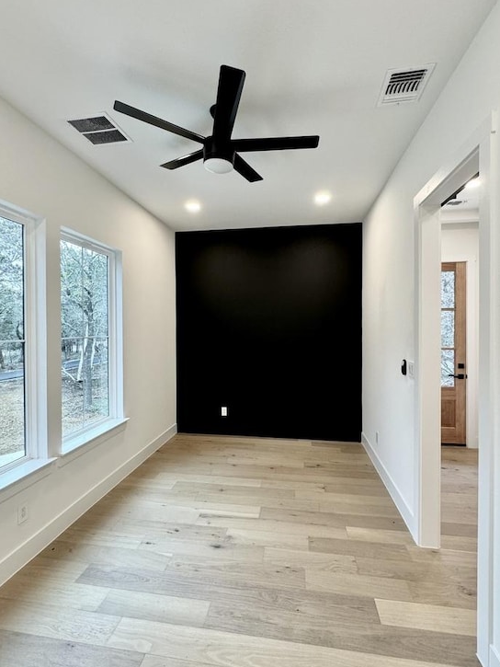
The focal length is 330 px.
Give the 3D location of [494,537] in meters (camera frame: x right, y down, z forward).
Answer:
(0.99, 0.82, 1.35)

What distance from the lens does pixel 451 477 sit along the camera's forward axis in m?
3.25

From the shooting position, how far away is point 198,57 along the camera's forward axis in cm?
159

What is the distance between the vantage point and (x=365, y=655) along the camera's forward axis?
4.82 feet

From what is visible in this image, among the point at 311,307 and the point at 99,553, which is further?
the point at 311,307

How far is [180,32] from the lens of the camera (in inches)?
57.6

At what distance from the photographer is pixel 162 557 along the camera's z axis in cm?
208

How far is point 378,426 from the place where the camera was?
3.43 metres

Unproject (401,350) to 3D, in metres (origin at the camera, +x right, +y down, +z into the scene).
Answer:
(1.20, 0.13, 2.64)

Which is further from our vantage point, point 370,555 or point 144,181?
point 144,181

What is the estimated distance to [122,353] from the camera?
3.22m

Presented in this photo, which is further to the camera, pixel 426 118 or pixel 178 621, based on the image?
pixel 426 118

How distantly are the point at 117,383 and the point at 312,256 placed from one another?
2.82 metres

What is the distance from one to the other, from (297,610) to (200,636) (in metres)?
0.49

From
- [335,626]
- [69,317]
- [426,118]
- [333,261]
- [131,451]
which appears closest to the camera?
[335,626]

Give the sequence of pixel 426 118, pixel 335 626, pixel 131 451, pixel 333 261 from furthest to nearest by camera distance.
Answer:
pixel 333 261, pixel 131 451, pixel 426 118, pixel 335 626

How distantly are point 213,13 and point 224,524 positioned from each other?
294 cm

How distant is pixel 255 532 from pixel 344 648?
36.8 inches

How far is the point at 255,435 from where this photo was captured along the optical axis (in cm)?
444

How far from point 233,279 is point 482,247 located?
330 cm

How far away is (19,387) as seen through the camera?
2.17 m

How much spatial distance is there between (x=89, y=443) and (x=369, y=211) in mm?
3664

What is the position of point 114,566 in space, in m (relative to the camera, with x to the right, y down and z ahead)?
(-0.82, 1.40, 2.01)
